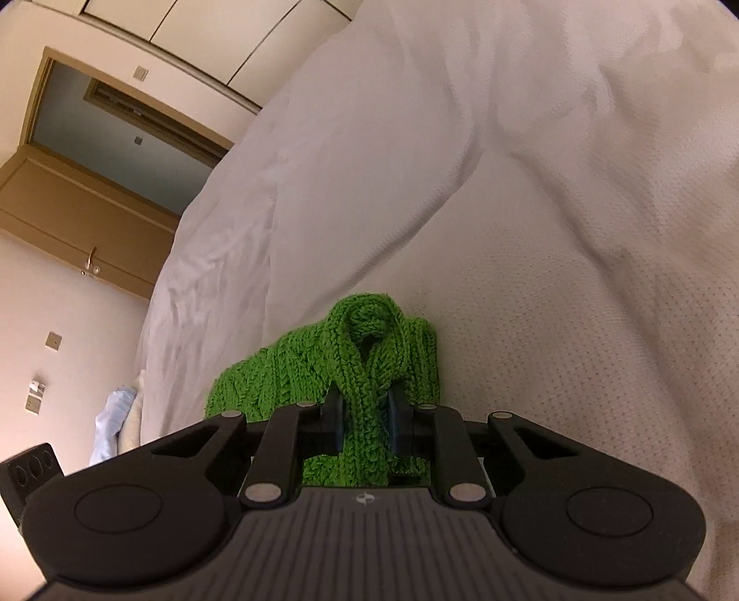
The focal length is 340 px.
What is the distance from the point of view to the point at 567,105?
17.1 cm

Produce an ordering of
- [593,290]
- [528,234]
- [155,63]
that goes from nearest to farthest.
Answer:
[593,290], [528,234], [155,63]

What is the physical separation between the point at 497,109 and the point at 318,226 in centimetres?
21.8

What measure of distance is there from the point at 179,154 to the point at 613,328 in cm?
353.2

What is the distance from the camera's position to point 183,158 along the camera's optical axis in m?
2.718

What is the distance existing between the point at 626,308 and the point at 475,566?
127 mm

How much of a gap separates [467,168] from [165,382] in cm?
62.3

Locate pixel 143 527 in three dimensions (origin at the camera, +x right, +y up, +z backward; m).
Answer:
(-0.039, -0.036, -0.042)

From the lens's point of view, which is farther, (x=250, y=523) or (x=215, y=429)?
(x=215, y=429)

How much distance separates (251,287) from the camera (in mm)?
453

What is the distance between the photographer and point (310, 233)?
14.52 inches

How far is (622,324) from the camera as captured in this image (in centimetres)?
11.5

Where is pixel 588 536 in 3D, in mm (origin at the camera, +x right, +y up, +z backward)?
(38, -38, -42)

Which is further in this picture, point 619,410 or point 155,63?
point 155,63

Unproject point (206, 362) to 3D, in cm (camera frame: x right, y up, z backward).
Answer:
(-24.4, -6.9, -47.8)

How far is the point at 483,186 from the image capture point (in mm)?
203

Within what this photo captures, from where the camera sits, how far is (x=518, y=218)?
175mm

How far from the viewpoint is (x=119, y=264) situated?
1.710 metres

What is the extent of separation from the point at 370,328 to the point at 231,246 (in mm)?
522

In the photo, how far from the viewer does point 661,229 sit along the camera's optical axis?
0.110 metres

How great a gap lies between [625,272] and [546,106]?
0.458ft

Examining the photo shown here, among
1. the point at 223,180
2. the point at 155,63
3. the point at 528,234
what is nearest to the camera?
the point at 528,234

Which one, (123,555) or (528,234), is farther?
(528,234)
